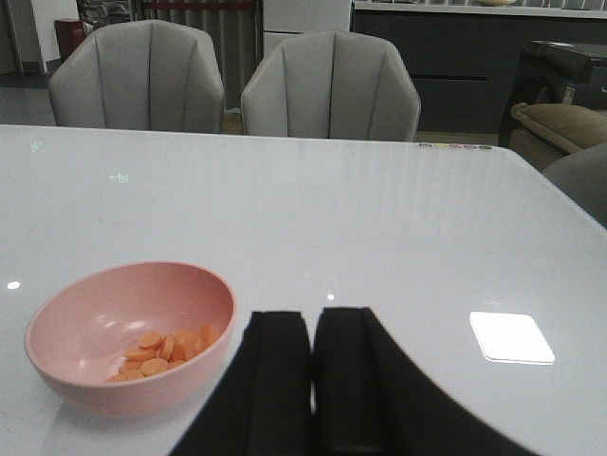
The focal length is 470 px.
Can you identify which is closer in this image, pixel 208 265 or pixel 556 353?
pixel 556 353

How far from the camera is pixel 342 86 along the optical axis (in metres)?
1.286

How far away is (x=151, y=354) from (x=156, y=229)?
0.225 meters

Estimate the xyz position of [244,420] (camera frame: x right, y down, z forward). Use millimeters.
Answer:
(-10, 35, 80)

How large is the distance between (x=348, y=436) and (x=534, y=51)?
2.184m

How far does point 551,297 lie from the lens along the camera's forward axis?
1.502ft

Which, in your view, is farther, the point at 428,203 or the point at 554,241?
the point at 428,203

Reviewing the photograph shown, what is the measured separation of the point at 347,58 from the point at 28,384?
1.135 metres

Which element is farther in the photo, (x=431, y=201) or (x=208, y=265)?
(x=431, y=201)

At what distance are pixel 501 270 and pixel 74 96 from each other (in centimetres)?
120.2

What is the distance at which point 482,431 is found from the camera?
72 millimetres

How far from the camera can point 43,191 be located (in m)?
0.646

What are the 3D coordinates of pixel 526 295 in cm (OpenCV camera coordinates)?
(22.0, 7.7, 45.8)

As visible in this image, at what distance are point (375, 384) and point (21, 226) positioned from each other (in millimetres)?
574

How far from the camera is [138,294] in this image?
1.241 feet

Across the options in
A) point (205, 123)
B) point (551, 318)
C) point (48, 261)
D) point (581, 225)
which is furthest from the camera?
point (205, 123)

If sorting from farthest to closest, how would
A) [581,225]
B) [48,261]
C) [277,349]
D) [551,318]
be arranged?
[581,225], [48,261], [551,318], [277,349]

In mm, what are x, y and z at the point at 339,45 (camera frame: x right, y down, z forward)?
(106, -471, 1287)

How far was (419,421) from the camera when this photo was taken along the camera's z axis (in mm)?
75

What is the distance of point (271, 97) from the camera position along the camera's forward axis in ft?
4.100

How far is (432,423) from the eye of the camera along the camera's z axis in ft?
0.244

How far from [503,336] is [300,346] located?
0.352 meters

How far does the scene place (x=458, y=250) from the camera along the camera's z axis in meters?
0.534
